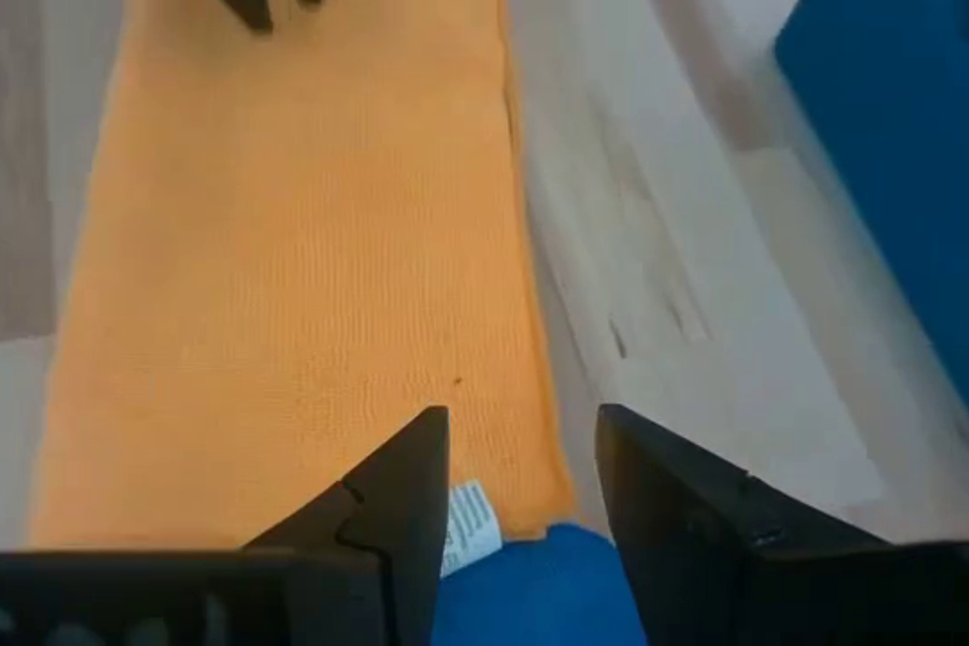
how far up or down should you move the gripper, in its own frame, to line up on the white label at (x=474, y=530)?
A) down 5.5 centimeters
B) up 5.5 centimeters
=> A)
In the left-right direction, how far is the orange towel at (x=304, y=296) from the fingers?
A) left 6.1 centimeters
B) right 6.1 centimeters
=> A)
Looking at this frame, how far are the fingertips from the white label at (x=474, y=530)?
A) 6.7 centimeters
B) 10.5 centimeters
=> A)
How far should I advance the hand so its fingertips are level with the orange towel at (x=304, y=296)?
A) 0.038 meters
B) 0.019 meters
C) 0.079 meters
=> C)
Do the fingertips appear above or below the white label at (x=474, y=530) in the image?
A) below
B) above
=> B)
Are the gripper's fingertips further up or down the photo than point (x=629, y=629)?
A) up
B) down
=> A)
